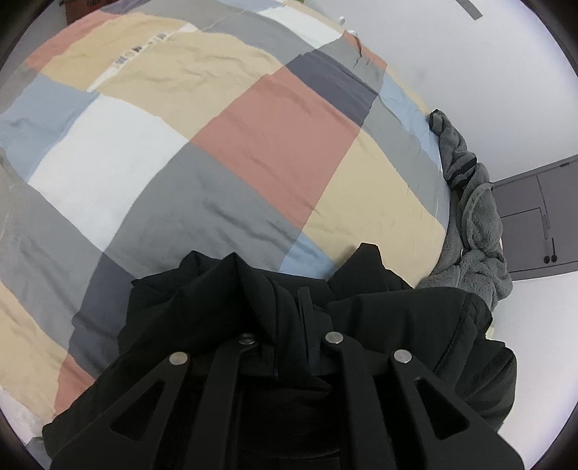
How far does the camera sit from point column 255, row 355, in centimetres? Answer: Around 7.8 cm
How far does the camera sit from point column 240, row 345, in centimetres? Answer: Around 7.9 cm
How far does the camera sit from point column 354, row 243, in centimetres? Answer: Around 29.8 cm
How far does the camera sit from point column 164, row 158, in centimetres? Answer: Around 20.4 cm
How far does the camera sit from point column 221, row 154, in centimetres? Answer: Around 23.5 cm
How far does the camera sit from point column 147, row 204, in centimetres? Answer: Around 19.1 cm
